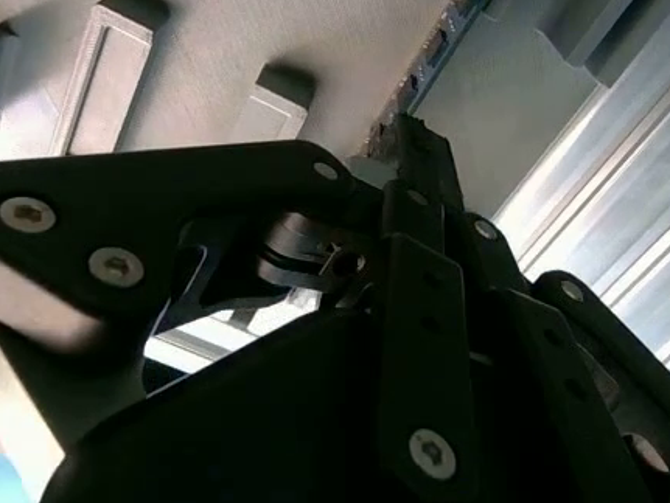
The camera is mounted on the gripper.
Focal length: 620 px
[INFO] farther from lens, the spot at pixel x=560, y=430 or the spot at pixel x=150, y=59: The spot at pixel x=150, y=59.
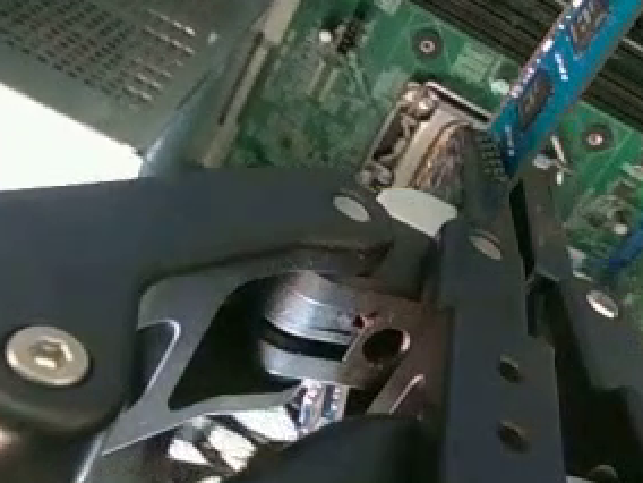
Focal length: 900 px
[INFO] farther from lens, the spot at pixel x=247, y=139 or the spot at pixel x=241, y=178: The spot at pixel x=247, y=139.
